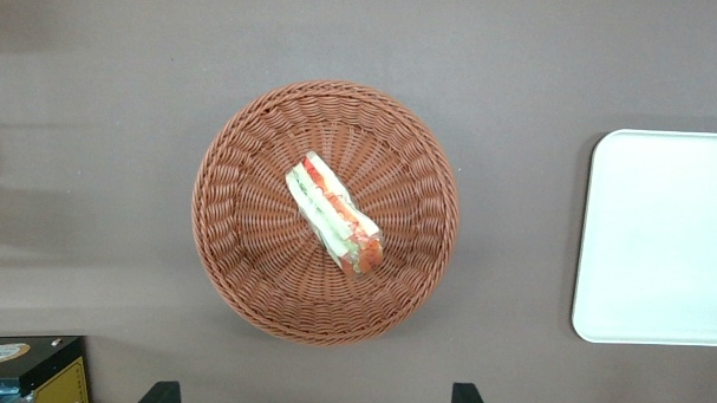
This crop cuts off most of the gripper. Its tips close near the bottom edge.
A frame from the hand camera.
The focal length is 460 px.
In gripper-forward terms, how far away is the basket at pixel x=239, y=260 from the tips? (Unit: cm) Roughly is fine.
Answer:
38 centimetres
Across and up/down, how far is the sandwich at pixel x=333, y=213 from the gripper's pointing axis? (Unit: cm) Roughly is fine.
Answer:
1 centimetre to the left / 3 centimetres up
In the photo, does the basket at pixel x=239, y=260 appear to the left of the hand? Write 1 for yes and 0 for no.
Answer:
1
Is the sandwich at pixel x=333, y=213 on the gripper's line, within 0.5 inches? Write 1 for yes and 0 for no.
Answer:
0
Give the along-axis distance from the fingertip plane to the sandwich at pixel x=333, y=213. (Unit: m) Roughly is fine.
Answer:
0.30 metres
